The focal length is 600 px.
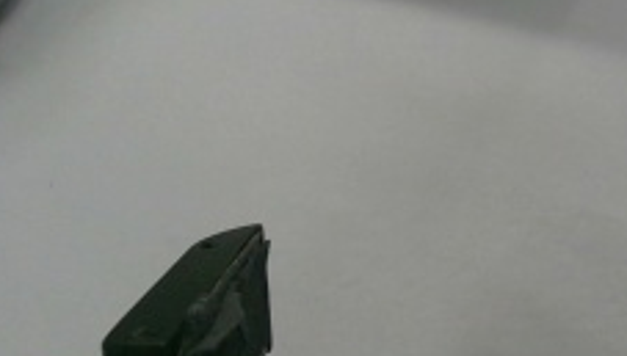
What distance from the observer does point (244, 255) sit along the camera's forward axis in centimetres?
9.0

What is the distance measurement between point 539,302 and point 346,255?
0.176 feet

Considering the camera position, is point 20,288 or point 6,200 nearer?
point 20,288

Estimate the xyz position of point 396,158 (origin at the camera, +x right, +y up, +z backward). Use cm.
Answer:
(2.5, 0.6, -18.0)

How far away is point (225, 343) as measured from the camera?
0.257ft

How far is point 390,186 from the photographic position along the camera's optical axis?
175 mm

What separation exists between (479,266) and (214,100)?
10.8 cm

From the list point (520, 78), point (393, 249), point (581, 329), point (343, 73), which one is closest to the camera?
point (581, 329)

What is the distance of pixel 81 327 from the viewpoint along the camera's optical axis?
0.575 ft

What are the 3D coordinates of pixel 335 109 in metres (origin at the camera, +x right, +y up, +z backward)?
(0.008, 0.022, -0.198)

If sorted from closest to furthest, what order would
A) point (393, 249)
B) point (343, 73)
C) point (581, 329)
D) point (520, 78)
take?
point (581, 329) < point (393, 249) < point (520, 78) < point (343, 73)

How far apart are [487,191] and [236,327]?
4.08 inches

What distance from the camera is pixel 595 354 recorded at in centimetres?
13.2

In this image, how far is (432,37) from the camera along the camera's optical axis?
20.5 centimetres

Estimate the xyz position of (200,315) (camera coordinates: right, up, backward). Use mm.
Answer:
(-13, -17, -74)

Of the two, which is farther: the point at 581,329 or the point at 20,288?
the point at 20,288

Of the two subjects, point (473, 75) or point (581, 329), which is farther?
point (473, 75)

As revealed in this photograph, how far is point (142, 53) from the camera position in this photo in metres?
0.236

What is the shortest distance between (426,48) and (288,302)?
9.8 cm

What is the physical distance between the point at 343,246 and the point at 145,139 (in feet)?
0.270

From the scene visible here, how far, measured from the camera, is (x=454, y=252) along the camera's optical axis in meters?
0.157

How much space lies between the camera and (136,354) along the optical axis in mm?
67
